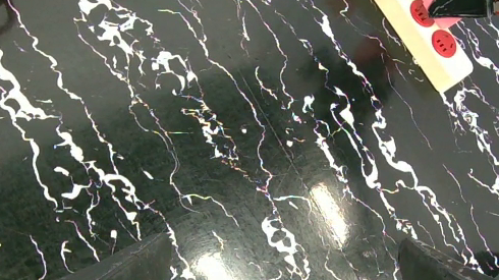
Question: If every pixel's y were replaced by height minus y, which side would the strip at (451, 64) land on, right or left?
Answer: Right.

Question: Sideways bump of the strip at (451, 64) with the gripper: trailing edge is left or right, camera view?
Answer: Left.

